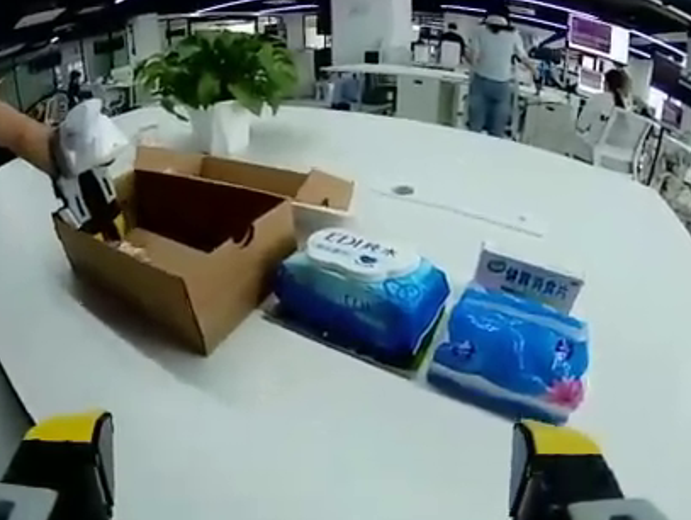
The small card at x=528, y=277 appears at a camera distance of 32.9 cm.
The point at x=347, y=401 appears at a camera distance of 26.7 cm.
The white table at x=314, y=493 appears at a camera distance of 20.2 cm.
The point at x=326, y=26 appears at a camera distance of 518.3 cm.
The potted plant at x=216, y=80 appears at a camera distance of 62.3 cm.
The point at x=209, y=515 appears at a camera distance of 17.9 cm.
